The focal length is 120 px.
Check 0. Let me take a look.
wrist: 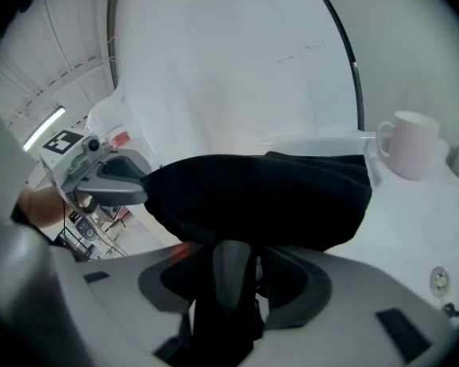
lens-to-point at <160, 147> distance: 0.758 m
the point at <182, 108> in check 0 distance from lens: 0.548 m
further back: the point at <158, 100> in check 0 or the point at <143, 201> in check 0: the point at <158, 100> in check 0
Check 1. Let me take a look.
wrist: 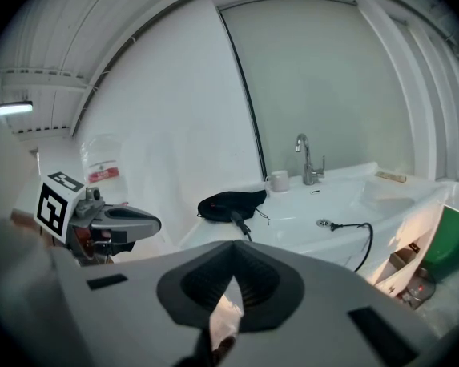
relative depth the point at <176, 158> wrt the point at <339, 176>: 0.295 m
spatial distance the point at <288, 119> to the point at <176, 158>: 0.789 m
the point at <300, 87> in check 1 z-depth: 0.586 m
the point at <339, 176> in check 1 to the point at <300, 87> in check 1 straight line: 0.610 m
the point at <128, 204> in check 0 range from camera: 0.118 m
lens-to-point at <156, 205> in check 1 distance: 0.962 m
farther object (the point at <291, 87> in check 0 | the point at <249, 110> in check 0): the point at <249, 110> in check 0
